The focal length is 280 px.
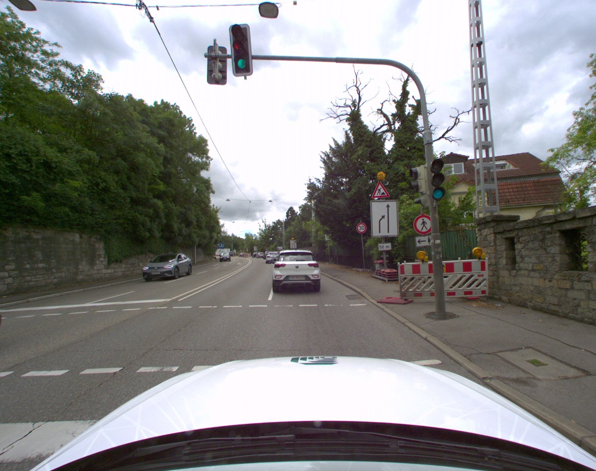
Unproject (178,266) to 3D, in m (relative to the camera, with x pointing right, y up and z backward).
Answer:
(-7.63, -1.99, -18.51)

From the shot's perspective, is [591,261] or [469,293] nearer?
[591,261]

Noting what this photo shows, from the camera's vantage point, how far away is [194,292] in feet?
34.2

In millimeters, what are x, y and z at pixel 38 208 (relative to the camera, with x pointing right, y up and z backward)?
(-11404, 1125, -13049)

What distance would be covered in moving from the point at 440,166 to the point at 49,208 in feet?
54.5

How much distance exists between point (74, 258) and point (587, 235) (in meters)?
20.0

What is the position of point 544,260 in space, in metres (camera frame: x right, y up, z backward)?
(4.78, -0.48, -5.25)

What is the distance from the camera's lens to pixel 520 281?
19.2ft

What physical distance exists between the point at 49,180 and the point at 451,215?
728 inches

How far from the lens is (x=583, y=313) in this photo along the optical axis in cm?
446

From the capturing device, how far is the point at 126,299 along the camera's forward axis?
32.2ft

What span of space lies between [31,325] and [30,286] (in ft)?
2.40

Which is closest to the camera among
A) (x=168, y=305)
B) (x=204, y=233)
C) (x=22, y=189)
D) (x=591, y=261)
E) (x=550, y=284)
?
(x=591, y=261)

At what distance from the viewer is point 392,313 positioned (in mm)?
6412

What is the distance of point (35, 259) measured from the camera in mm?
13320

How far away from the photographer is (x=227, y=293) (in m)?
10.3

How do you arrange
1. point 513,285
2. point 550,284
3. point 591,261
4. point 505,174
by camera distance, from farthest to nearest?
point 505,174, point 513,285, point 550,284, point 591,261

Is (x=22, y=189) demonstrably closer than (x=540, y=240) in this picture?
No

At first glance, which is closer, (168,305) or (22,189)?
(168,305)

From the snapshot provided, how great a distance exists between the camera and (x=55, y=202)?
44.9 ft

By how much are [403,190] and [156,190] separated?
1854 centimetres

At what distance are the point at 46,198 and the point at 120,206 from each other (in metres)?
5.21

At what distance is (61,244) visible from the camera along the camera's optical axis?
586 inches
